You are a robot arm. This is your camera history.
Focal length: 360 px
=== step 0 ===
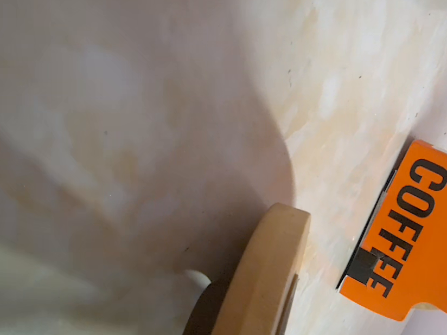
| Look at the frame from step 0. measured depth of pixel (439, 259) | 0.213 m |
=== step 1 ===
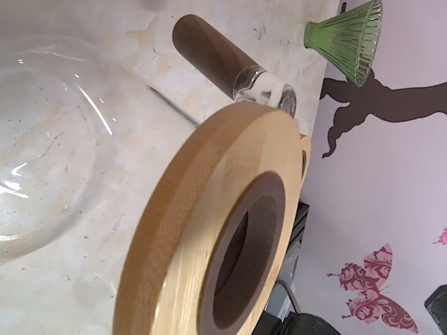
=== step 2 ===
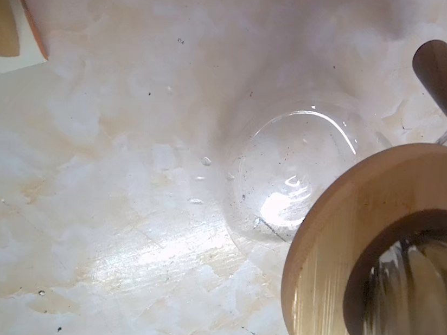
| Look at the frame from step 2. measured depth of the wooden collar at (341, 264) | 0.123 m |
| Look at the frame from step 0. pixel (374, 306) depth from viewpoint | 0.235 m |
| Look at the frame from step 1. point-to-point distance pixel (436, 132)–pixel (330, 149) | 0.179 m |
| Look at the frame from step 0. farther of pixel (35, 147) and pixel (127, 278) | pixel (127, 278) |
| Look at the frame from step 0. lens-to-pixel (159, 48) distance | 0.080 m |
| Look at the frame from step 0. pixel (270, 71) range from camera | 0.108 m |
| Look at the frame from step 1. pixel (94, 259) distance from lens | 0.241 m |
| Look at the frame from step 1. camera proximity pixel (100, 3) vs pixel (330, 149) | pixel (100, 3) |
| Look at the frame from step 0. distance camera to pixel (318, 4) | 0.112 m |
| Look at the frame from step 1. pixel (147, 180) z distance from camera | 0.267 m |
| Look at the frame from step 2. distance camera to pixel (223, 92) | 0.221 m |
